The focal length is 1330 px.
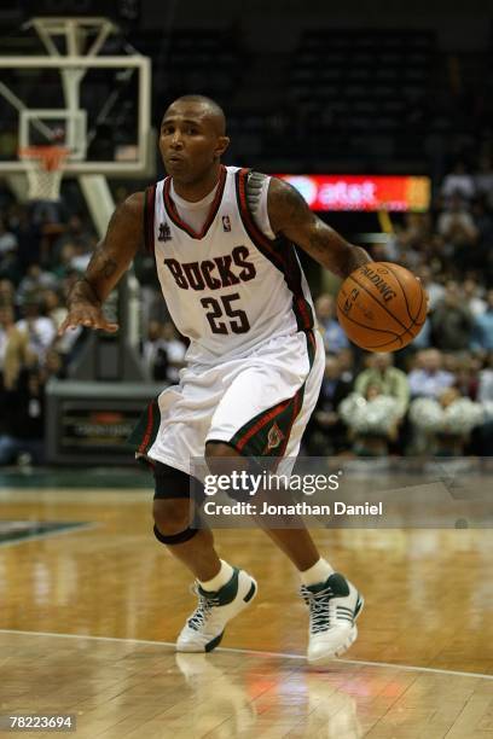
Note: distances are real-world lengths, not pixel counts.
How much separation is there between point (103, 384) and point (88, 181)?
7.37ft

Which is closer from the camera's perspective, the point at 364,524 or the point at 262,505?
the point at 262,505

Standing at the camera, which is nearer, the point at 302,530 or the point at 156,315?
the point at 302,530

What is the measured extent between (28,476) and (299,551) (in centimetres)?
888

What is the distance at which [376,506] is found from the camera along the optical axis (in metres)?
5.62

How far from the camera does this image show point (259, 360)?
474cm

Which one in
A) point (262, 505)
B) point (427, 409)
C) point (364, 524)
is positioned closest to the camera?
point (262, 505)

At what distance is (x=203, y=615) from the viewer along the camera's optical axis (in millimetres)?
5059

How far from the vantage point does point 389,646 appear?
5168mm

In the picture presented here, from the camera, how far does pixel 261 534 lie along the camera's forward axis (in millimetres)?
9117

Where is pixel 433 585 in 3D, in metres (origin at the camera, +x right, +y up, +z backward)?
(0.95, -1.10, -6.77)

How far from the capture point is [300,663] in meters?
4.84

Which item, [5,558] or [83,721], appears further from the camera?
[5,558]

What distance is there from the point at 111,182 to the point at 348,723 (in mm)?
15500

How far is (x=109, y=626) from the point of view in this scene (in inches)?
221

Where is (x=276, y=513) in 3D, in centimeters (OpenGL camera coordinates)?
(11, -51, -472)

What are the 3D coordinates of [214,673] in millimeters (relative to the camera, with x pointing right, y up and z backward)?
(-111, -1057, -4633)

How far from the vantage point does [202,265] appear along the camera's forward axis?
15.8 feet

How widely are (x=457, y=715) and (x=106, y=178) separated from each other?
1300 cm

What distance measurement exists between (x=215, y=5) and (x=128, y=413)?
1334 centimetres

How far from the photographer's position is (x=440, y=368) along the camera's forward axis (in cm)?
1384

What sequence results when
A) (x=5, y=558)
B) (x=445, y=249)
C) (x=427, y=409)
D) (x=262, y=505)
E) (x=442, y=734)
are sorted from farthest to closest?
(x=445, y=249), (x=427, y=409), (x=5, y=558), (x=262, y=505), (x=442, y=734)

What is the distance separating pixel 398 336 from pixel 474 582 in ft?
8.12
